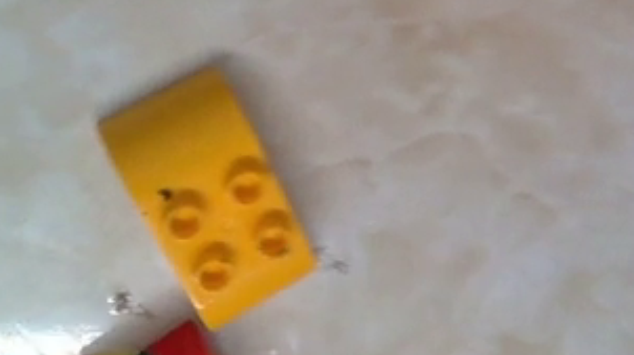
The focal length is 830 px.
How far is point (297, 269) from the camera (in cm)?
21.4
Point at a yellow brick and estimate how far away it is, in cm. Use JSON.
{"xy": [210, 194], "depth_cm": 19.5}
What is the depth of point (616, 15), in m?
0.26
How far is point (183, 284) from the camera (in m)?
0.20
